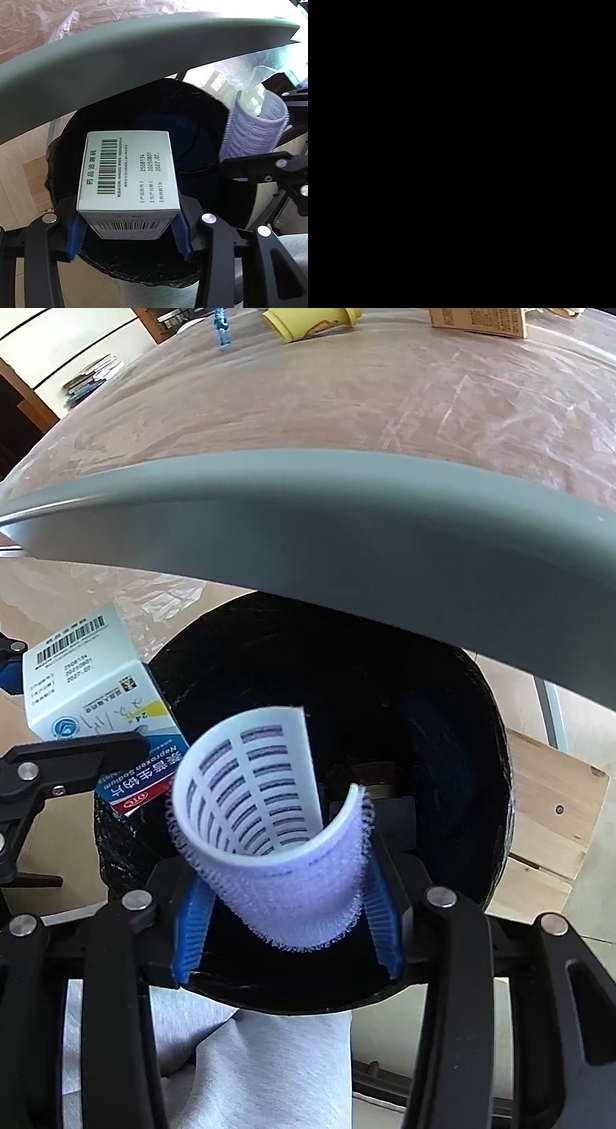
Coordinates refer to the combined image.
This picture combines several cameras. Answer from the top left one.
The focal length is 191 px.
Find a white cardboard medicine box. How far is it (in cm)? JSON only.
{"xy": [128, 173], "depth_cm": 8.5}
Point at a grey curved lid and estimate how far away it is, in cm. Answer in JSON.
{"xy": [74, 83], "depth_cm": 7.4}
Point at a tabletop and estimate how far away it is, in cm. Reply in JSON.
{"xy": [31, 16], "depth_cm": 9.3}
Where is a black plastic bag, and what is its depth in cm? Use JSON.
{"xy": [67, 158], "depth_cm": 18.9}
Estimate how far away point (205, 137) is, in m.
0.267
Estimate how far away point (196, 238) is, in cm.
6.8
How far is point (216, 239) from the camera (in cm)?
6.1
